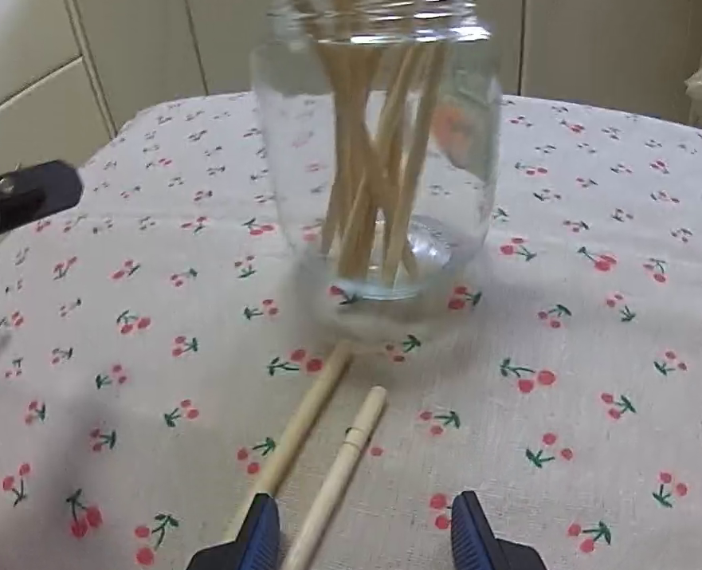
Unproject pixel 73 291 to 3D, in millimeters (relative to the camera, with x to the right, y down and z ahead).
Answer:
(-139, -3, 221)

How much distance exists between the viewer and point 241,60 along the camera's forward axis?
1.075m

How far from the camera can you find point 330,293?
19.8 centimetres

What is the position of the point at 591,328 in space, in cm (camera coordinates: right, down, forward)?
(9.0, 1.3, 16.9)

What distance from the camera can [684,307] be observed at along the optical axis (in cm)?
17.3

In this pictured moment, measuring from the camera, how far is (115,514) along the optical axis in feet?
0.420

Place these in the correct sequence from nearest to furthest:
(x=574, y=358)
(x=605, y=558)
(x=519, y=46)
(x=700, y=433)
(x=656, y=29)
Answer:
(x=605, y=558), (x=700, y=433), (x=574, y=358), (x=656, y=29), (x=519, y=46)

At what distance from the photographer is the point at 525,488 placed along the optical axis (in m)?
0.124

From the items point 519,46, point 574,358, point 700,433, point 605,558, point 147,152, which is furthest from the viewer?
point 519,46

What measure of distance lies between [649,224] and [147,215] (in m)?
0.272

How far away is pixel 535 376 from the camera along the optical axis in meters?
0.156

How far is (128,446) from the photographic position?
0.486ft

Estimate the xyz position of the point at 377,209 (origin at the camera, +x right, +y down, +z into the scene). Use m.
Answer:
(0.009, -0.026, 0.166)

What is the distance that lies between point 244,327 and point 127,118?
136.3 centimetres

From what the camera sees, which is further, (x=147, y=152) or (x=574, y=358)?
(x=147, y=152)

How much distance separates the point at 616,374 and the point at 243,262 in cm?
16.1

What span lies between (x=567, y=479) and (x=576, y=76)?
3.064 ft

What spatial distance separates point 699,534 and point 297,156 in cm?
17.2

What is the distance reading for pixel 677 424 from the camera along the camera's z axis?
0.436 feet

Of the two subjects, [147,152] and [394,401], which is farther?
[147,152]

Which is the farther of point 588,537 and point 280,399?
point 280,399

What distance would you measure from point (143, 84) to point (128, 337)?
1257 millimetres

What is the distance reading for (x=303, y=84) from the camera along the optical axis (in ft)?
0.462
